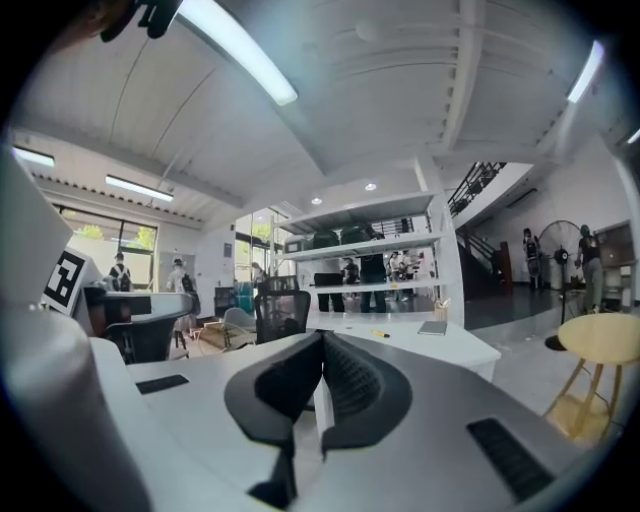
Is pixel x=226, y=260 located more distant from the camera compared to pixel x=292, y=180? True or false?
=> true
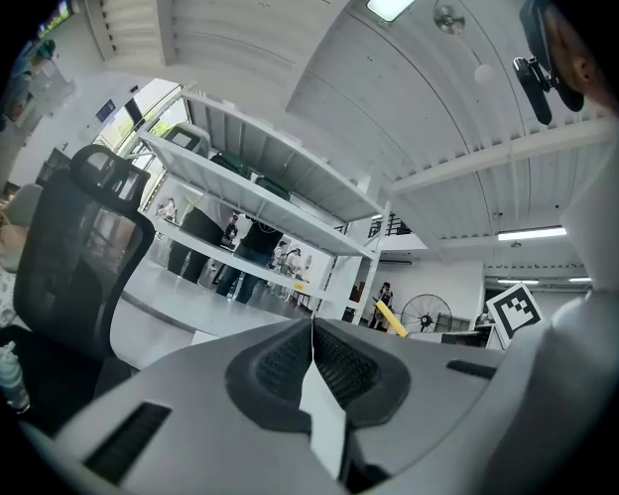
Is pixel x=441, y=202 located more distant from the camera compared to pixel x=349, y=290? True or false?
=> true
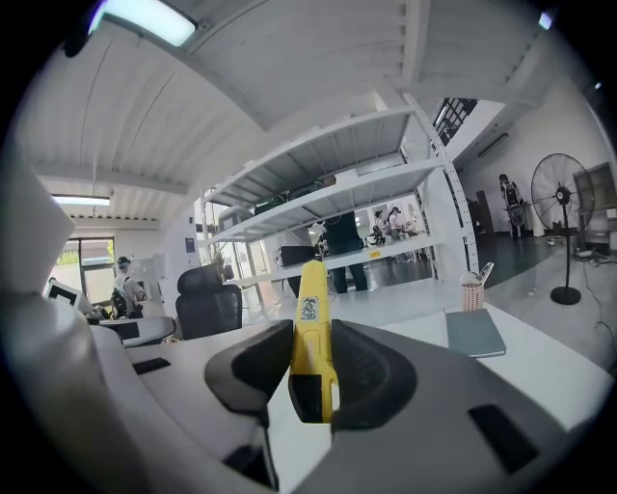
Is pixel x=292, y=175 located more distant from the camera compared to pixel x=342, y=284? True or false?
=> false
